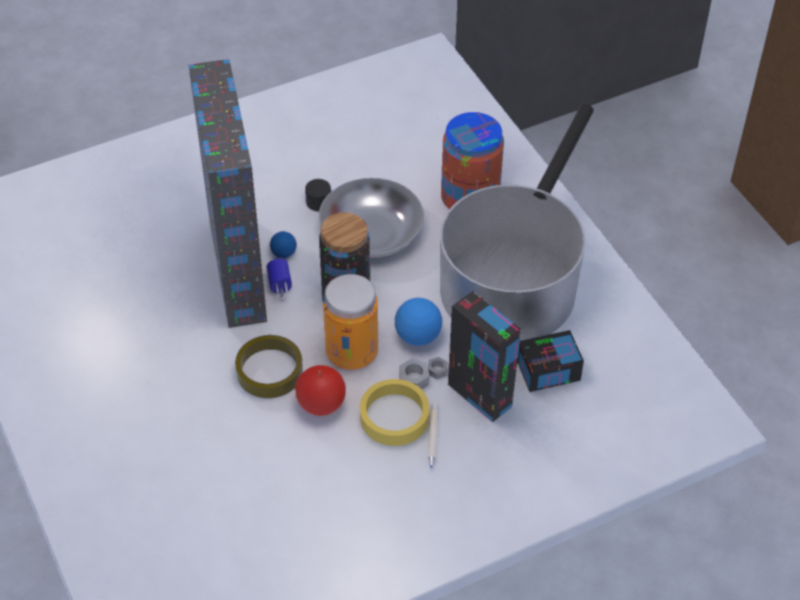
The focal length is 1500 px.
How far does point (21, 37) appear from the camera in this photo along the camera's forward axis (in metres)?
3.838

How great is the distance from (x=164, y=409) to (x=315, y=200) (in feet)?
1.354

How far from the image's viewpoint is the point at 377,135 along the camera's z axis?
2.357 meters

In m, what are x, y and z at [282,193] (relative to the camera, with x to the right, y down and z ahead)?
(-0.178, -0.161, 2.275)

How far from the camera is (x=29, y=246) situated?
7.228ft

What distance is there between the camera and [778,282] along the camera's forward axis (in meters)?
3.322

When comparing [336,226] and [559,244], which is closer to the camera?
[336,226]

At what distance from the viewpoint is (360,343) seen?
6.604 ft

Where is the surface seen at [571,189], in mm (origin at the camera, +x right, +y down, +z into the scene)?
(400, -258, 3502)

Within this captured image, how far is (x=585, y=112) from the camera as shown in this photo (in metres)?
2.186

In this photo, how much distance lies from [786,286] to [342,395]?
1.630m

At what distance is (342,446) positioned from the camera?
197.9 cm

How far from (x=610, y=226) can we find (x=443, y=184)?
1.269 meters

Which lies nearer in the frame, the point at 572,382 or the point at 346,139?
the point at 572,382

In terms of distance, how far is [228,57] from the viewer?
3793 millimetres

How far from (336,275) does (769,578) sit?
1.252 metres

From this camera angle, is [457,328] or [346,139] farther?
[346,139]
